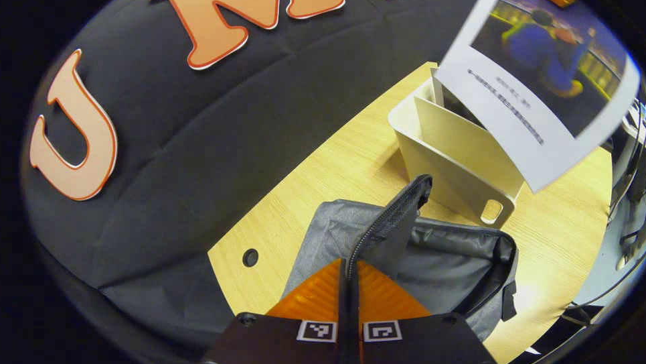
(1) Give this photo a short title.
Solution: Gripper at an Open Grey Bag
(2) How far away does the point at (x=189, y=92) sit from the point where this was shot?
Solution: 311 millimeters
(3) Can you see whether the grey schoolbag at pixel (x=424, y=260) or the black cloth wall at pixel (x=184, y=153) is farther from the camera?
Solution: The black cloth wall
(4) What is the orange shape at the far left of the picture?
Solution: A letter, which looks like a U or J
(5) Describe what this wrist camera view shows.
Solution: An orange-tipped gripper is over an open grey fabric bag with a zipper, on a light wooden table. Behind the bag are a pale divided holder and a sheet with a picture and text on it. A dark cloth with large orange letters hangs on the left.
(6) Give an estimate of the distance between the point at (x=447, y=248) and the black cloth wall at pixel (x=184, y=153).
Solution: 540 millimeters
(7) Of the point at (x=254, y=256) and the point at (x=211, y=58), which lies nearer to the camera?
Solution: The point at (x=211, y=58)
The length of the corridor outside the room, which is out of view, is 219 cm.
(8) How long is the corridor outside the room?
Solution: The corridor outside the room is 219 cm long.
